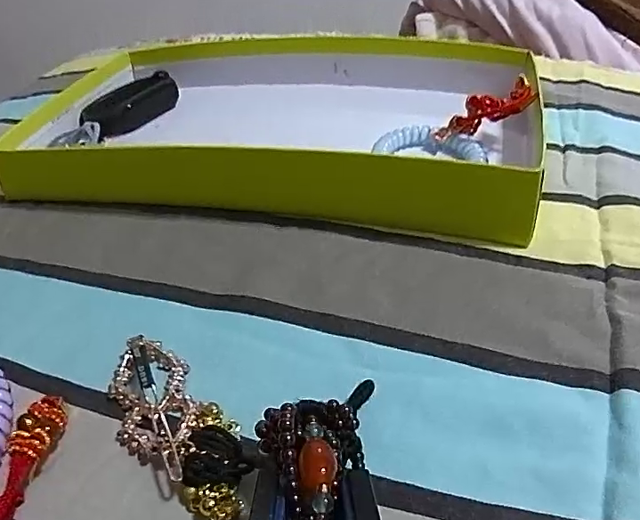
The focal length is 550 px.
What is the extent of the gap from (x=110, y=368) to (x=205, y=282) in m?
0.048

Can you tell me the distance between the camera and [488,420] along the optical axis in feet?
0.474

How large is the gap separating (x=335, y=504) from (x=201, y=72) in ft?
1.074

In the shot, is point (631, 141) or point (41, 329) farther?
point (631, 141)

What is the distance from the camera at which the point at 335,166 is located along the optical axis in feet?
0.670

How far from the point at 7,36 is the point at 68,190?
1.188m

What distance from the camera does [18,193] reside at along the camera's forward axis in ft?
0.889

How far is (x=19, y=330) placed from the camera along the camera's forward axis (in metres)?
0.193

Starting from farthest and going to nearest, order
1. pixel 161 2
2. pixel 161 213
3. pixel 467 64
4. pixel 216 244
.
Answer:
pixel 161 2
pixel 467 64
pixel 161 213
pixel 216 244

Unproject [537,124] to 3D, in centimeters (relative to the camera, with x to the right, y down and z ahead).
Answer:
(9.4, -6.2, 22.2)

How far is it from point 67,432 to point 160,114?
0.230 m

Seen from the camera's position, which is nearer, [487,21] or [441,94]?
[441,94]

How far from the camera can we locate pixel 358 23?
1276 mm

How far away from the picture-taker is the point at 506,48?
0.961 ft

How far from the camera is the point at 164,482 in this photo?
138mm

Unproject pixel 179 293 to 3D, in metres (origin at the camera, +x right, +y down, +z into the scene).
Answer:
(-0.052, 0.012, 0.199)

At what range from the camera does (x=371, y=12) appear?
1260mm

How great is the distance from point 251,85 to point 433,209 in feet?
0.650

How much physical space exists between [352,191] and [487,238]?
0.178 feet

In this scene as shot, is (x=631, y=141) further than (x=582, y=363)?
Yes

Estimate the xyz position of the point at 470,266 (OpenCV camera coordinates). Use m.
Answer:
(0.054, 0.001, 0.194)

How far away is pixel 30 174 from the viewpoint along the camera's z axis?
258 mm

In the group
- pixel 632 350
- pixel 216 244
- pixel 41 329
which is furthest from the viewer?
pixel 216 244
